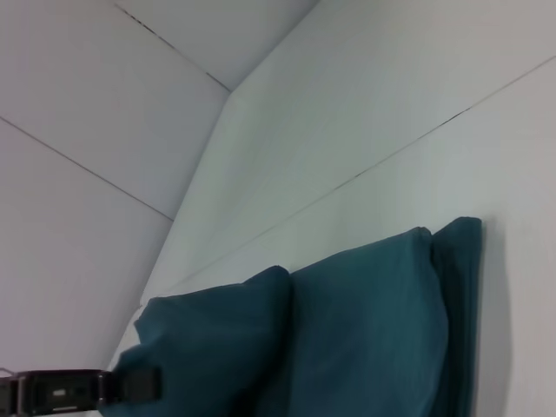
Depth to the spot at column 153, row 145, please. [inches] 44.3
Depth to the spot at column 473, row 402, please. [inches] 10.9
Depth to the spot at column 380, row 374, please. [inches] 13.5
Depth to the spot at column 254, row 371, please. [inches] 16.7
